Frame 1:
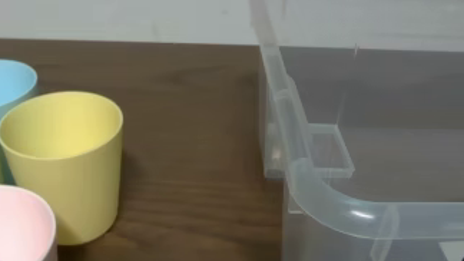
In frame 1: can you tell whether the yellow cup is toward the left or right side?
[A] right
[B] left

B

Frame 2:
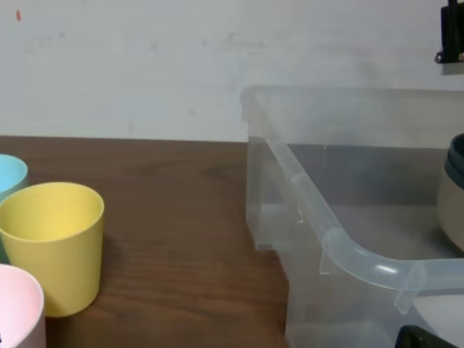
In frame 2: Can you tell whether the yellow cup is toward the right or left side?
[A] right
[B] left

B

